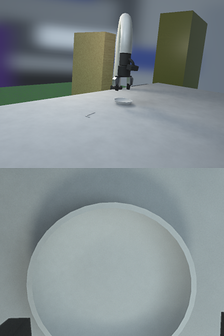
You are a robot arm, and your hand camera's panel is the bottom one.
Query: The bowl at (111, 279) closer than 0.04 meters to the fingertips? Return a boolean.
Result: False
